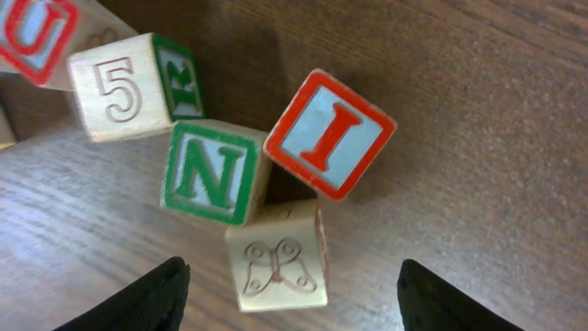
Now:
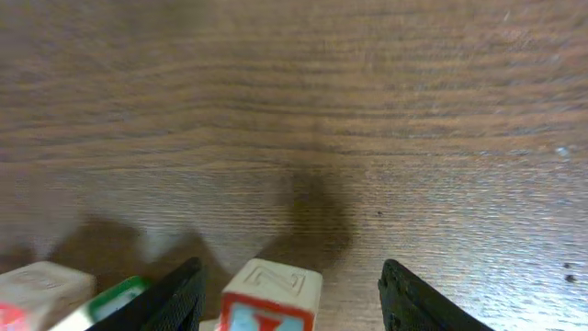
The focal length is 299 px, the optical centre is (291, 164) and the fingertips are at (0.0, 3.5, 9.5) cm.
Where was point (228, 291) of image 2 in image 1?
[317, 73]
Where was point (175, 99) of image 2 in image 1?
out of view
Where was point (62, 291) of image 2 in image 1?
[111, 23]
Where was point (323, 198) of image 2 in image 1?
[421, 50]
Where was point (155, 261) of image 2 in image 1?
[217, 47]
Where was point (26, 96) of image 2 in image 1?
out of view
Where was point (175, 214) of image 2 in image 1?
[258, 3]
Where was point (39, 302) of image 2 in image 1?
[90, 17]
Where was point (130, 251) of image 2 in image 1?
[196, 22]
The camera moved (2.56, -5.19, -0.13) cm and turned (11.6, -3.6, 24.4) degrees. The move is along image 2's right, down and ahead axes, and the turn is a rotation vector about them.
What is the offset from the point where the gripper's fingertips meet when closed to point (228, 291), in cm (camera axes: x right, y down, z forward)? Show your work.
Match in image 1: (317, 73)
Lens distortion: small
Corrected for the turn = (317, 73) rotated by (-11.6, 3.6, -24.4) degrees = (308, 128)
Shift in y = 128 − 291 = -163 px
Pixels from centre = 128 − 164 = -36 px
Depth = (focal length × move down − pixels from centre × move ahead) / shift = (299 × (-5.19) − (-36) × (-0.13)) / (-163) = (-1551.81 − 4.68) / (-163) = -1556.49 / (-163) = 9.5 cm
Right of the camera = (x − centre x) × depth / focal length = (228 − 291) × 9.5 / 299 = -2.0 cm
Down from the camera = (y − centre y) × depth / focal length = (291 − 164) × 9.5 / 299 = 4.0 cm
Offset = (right, down, depth) − fingertips = (-2.0, 4.0, 9.5) − (0.0, 3.5, 9.5) = (-2.0, 0.5, 0.0) cm
Between the fingers? yes
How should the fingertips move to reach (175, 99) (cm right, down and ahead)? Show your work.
Match in image 1: out of view, so can't triangulate
Estimated depth ≈ 13.0 cm
Right of the camera = (x − centre x) × depth / focal length = (175 − 291) × 13.0 / 299 = -5.0 cm
Down from the camera = (y − centre y) × depth / focal length = (99 − 164) × 13.0 / 299 = -2.8 cm
Offset = (right, down, depth) − fingertips = (-5.0, -2.8, 13.0) − (0.0, 3.5, 9.5) = (-5.0, -6.3, 3.5) cm
Between the fingers? no
